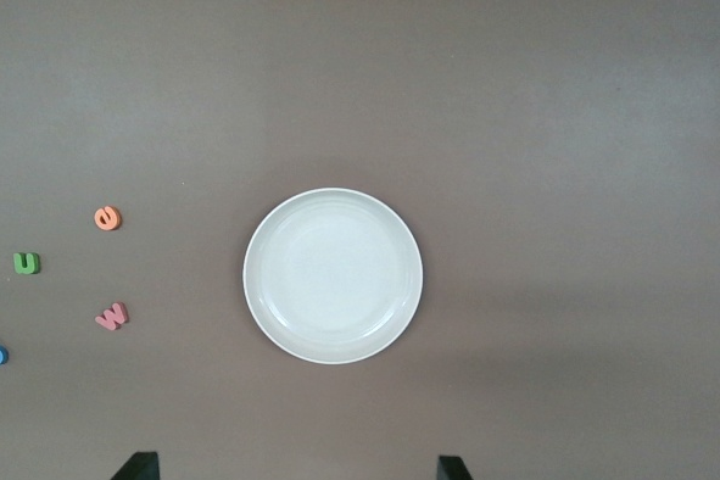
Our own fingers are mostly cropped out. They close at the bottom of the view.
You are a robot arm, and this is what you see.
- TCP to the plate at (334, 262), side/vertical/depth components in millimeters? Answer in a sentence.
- Seen from the gripper's frame, the fingertips reach the plate at (334, 262) by moving 16 mm right, 52 mm up and 381 mm forward.
